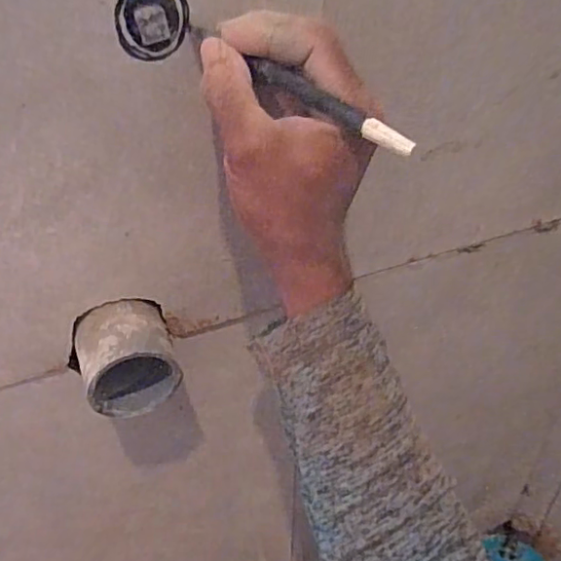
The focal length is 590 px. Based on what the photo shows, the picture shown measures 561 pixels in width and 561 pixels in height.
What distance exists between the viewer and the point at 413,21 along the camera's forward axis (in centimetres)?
35.6

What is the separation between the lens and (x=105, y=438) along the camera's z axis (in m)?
0.442

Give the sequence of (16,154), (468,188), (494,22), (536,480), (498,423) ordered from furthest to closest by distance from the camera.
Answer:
(536,480)
(498,423)
(468,188)
(494,22)
(16,154)

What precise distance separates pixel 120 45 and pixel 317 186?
4.61 inches

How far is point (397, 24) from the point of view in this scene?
35.2 cm

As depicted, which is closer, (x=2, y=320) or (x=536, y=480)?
(x=2, y=320)

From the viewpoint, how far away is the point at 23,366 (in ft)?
1.210

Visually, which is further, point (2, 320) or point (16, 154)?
point (2, 320)

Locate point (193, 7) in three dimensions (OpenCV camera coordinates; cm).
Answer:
(-4.3, -13.4, 29.0)

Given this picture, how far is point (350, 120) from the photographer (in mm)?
270

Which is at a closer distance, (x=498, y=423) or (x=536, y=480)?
(x=498, y=423)

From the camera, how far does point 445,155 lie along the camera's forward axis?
433 millimetres

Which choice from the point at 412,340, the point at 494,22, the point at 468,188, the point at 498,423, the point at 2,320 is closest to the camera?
the point at 2,320

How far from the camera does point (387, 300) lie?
49.0 centimetres

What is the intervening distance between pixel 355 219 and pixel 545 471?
0.614 metres

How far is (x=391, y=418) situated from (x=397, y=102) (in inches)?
7.81

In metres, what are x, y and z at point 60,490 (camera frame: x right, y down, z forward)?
(-0.167, 0.159, 0.450)

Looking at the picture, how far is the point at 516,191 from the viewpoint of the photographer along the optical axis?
1.627 feet

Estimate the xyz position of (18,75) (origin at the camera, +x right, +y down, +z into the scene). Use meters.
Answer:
(-0.121, -0.095, 0.274)

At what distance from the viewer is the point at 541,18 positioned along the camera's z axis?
0.400 m

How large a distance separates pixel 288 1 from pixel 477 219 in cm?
26.2

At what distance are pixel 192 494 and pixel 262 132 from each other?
0.366m

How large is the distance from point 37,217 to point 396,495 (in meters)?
0.242
